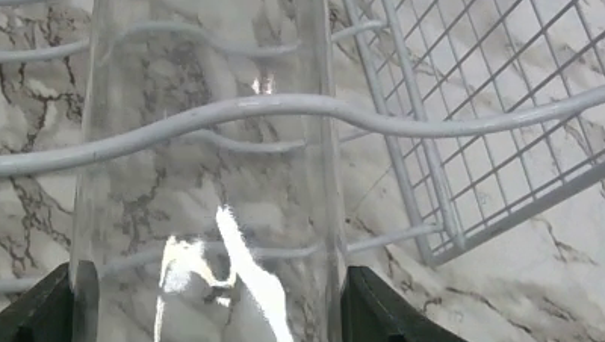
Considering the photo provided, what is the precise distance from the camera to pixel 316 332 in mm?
122

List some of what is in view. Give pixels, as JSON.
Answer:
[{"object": "clear glass wine bottle", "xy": [203, 283]}]

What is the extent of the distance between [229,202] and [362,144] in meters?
0.140

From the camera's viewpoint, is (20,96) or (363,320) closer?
(363,320)

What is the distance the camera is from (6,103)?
0.220 meters

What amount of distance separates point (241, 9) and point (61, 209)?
10.8 cm

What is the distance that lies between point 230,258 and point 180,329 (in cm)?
1.6

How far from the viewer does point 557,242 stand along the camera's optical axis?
271mm

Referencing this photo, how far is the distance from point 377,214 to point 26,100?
13.4 cm

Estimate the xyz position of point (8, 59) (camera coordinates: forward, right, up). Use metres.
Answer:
(0.226, -0.105, 0.040)

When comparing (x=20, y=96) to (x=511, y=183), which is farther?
(x=511, y=183)

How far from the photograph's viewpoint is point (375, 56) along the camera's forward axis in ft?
0.915

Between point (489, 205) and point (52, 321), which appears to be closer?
point (52, 321)

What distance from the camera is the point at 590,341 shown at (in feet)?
0.846

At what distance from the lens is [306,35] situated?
14.5cm

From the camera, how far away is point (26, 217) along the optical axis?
207mm

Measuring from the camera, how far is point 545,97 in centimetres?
30.0

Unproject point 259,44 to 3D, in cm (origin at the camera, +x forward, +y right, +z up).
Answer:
(14.0, -0.9, 2.7)
